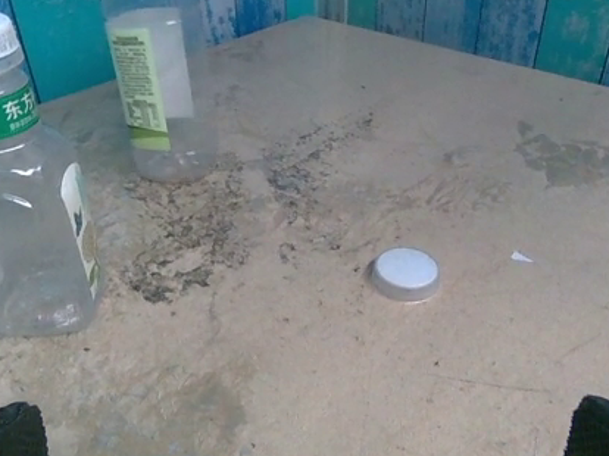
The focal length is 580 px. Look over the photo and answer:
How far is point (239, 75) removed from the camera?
2.093 feet

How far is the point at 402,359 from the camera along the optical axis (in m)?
0.301

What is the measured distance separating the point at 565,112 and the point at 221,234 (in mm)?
372

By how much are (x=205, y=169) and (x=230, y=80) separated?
0.206 m

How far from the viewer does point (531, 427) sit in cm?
26.6

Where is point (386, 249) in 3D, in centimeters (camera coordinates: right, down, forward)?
(5.4, 1.4, 37.8)

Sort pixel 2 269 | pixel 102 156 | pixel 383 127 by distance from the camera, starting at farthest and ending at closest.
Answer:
pixel 383 127, pixel 102 156, pixel 2 269

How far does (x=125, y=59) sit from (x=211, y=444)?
269 mm

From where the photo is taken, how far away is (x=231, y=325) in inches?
12.65

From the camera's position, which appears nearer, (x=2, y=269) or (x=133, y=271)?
(x=2, y=269)

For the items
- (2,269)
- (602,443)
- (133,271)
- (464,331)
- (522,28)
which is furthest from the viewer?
(522,28)

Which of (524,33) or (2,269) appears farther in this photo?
(524,33)

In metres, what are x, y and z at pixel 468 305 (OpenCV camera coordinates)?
(0.095, 0.045, 0.334)

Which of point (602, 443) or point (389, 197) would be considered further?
point (389, 197)

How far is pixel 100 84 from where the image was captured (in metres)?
0.617

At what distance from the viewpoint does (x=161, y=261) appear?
36.8 cm

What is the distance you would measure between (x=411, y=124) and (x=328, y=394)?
32.1 centimetres

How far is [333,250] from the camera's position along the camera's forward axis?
0.377 m

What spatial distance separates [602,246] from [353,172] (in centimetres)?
18.7

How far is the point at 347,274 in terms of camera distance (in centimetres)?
35.8

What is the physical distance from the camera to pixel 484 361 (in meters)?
0.300

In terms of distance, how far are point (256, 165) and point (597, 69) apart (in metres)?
0.451

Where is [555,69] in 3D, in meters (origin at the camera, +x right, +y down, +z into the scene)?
(0.307, -0.193, 0.701)
